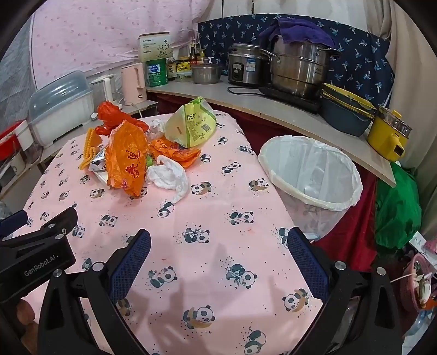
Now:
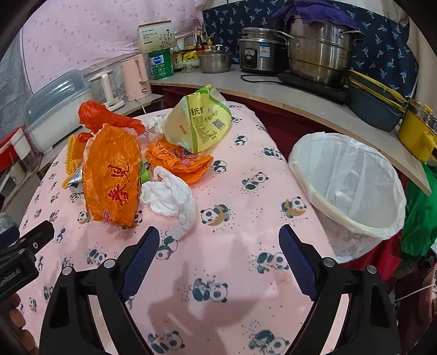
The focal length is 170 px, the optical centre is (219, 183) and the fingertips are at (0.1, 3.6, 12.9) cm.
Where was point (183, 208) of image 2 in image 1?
[179, 181]
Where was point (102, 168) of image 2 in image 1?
[122, 151]
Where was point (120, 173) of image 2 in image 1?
[133, 156]
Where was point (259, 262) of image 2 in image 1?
[232, 217]
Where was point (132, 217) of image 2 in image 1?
[139, 190]
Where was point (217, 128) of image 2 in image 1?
[204, 131]
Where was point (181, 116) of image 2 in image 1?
[178, 120]
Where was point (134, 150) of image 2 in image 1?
[143, 142]
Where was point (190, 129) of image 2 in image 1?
[185, 130]
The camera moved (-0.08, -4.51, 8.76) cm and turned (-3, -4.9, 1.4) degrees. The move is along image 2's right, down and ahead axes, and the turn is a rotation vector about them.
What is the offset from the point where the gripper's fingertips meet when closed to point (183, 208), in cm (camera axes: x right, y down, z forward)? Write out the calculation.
Match in image 1: (179, 181)
Lens distortion: small
Without the rotation = (179, 181) rotated by (3, 4.9, -1.4) degrees = (194, 173)
Disparity in y = 173 − 208 = -35 px
Pixels from centre = 173 − 183 = -10 px
Depth = (focal length × move down − pixels from centre × move ahead) ÷ disparity = (170 × (-4.51) − (-10) × 8.76) ÷ (-35) = (-766.7 − (-87.6)) ÷ (-35) = -679.1 ÷ (-35) = 19.4 cm
Right of the camera ≈ -4.3 cm
Down from the camera ≈ 2.9 cm
Offset = (right, down, depth) − fingertips = (-4.3, 2.9, 19.4) − (0.1, 3.6, 12.9) = (-4.4, -0.7, 6.5) cm
Is that point where the fingertips would close? no
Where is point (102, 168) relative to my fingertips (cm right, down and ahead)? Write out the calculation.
Match in image 1: (122, 151)
Lens distortion: too large to triangulate
Estimated depth ≈ 16.8 cm
Right of the camera ≈ -14.0 cm
Down from the camera ≈ -1.8 cm
Offset = (right, down, depth) − fingertips = (-14.0, -1.8, 16.8) − (0.1, 3.6, 12.9) = (-14.1, -5.4, 3.9) cm
Is that point where the fingertips would close? no
